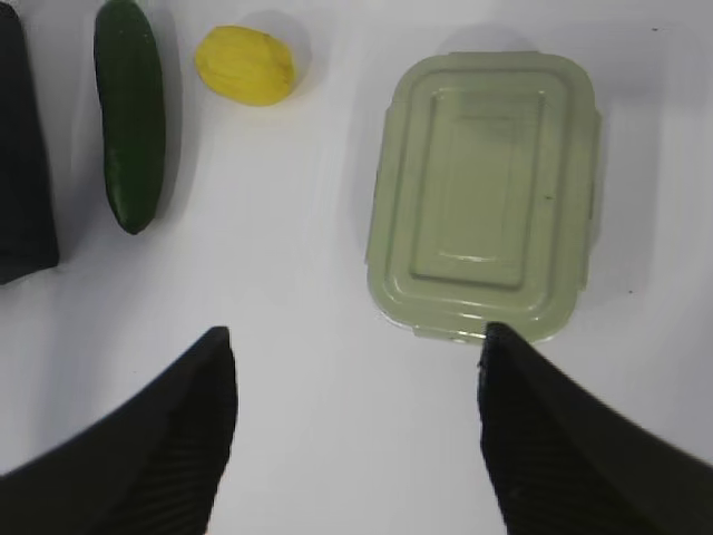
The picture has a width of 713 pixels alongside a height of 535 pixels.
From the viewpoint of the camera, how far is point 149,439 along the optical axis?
0.249ft

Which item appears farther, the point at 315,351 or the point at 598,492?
the point at 315,351

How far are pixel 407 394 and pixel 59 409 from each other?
0.865ft

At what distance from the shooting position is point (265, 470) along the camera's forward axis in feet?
1.15

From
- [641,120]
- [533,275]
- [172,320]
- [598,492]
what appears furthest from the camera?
[172,320]

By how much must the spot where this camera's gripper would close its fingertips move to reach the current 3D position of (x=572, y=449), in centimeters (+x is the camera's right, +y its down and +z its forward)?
(3.0, 0.1, -4.8)

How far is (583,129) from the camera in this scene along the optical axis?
268 mm

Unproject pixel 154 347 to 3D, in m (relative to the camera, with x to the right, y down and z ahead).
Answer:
(-0.146, 0.071, 0.392)

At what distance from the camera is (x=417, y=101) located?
294 mm

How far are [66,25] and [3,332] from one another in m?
0.26

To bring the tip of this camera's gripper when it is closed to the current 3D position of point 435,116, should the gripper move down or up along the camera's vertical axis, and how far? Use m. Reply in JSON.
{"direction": "up", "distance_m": 0.095}

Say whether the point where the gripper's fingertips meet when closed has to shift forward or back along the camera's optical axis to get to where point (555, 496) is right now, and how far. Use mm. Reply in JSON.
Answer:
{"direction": "back", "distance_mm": 42}

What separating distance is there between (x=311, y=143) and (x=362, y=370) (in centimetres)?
15.8

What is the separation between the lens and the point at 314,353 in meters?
0.35

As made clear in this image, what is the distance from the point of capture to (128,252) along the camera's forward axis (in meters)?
0.41

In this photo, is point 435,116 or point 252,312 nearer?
point 435,116

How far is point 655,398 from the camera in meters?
0.29

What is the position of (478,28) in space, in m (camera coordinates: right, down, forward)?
(0.078, -0.142, 0.356)

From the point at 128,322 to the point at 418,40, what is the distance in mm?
286

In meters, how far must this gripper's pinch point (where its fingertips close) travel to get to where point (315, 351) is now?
0.24

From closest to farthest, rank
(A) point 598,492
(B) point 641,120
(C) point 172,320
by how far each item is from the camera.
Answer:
(A) point 598,492 → (B) point 641,120 → (C) point 172,320

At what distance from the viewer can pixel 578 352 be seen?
0.31 m

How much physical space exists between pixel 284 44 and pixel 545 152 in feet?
0.67

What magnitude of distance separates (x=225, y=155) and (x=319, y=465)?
0.22 metres

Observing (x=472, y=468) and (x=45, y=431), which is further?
(x=45, y=431)

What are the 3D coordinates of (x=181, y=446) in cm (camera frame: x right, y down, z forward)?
(-2.8, 3.1, 8.6)

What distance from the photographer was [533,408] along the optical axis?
0.286 ft
